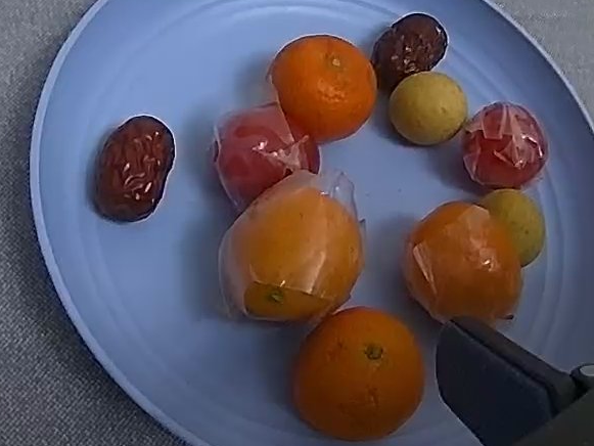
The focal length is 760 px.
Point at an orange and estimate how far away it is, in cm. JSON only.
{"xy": [357, 374], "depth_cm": 19.4}
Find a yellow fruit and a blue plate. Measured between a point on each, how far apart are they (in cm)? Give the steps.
Yellow fruit: at (424, 106), depth ≈ 25.2 cm
Blue plate: at (180, 42), depth ≈ 26.4 cm
Difference across the image ≈ 8.7 cm
Depth difference = 26.4 - 25.2 = 1.2 cm
Total distance = √(difference across the image² + depth difference²) = √(8.7² + 1.2²) = 8.8 cm
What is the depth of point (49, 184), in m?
0.217
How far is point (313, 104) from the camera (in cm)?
24.1
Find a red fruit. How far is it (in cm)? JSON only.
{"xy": [504, 143], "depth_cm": 24.4}
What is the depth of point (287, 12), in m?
0.279
